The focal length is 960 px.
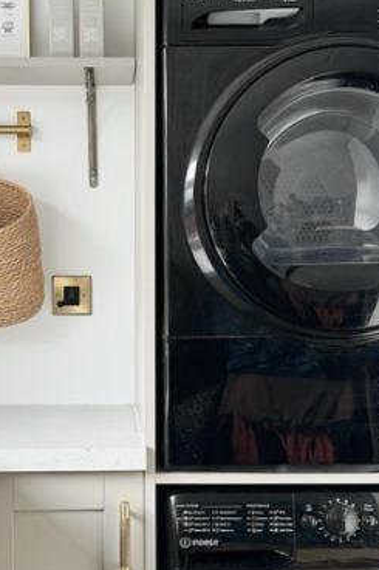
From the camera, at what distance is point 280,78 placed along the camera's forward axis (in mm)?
1701

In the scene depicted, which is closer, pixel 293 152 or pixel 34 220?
pixel 293 152

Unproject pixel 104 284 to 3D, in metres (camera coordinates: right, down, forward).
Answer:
(-0.20, 0.00, 2.28)

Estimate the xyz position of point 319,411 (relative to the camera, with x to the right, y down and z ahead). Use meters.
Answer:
(0.23, 0.23, 1.75)

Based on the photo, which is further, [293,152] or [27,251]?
[27,251]

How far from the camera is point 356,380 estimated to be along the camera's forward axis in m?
1.75

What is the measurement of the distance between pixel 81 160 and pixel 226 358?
2.51 ft

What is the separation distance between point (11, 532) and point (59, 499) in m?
0.11

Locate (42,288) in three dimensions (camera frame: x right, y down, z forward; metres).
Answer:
(-0.33, 0.01, 2.15)

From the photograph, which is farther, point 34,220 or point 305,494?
point 34,220

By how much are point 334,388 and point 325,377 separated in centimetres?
3

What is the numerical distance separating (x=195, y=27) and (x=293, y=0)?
0.18 m

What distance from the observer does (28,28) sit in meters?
2.23

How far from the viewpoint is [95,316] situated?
2.28 m

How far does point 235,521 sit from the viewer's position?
5.60 ft

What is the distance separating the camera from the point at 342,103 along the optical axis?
1.73 metres

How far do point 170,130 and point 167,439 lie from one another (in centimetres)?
55

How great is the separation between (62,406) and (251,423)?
66 centimetres

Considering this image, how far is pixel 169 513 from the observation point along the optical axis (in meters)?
1.71

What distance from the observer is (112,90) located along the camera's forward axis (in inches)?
88.9

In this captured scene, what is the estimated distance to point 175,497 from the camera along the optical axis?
5.61ft
